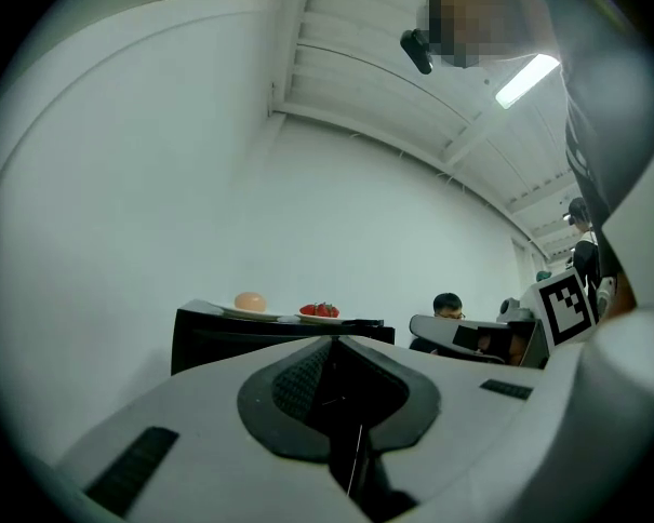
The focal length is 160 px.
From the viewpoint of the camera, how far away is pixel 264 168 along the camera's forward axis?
1106 mm

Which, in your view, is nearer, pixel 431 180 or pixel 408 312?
pixel 408 312

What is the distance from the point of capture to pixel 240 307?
9.92 inches

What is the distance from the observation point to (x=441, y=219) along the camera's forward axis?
1.43 m

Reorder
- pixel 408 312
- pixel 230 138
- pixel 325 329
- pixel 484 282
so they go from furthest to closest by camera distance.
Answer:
pixel 484 282 > pixel 408 312 > pixel 230 138 > pixel 325 329

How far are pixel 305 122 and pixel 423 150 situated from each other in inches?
49.93

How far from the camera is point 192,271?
2.311 ft

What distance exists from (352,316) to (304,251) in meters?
0.53

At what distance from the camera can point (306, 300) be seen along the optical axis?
3.260 ft

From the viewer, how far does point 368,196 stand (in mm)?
1268

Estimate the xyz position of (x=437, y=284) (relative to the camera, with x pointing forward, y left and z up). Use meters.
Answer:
(1.252, -0.957, -0.211)

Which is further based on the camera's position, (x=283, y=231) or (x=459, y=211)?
(x=459, y=211)

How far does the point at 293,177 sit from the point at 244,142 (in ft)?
1.46

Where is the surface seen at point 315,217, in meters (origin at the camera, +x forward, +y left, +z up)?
(1.120, 0.085, 0.307)

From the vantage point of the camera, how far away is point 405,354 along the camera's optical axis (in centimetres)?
7.2

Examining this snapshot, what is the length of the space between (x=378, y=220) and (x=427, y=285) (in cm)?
68.1

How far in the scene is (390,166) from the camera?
142.0cm

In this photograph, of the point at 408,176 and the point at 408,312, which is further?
the point at 408,176

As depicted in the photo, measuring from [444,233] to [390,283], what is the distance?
2.862 feet

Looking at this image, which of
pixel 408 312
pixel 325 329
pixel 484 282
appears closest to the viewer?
pixel 325 329

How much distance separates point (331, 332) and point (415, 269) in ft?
3.86

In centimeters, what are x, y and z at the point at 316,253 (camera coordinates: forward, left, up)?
(106.9, 7.1, 5.3)

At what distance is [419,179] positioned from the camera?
148.8 centimetres
